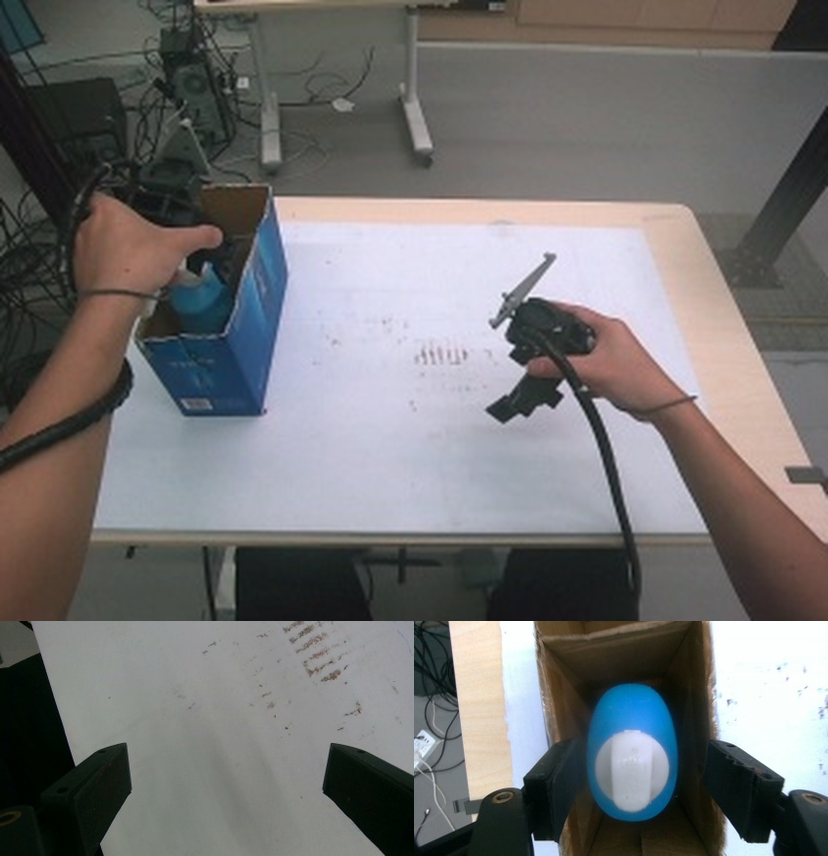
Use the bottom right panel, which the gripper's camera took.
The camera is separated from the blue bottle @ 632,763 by 8.6 cm.
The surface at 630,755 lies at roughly 8.7 cm from the camera.
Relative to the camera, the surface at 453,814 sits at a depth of 104.0 cm.
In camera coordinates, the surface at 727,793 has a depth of 8.1 cm.
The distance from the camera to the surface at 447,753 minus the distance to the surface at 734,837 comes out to 74.6 cm.
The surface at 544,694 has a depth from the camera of 12.5 cm.
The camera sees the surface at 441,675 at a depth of 95.8 cm.
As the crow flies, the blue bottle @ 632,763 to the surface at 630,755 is 0.3 cm.
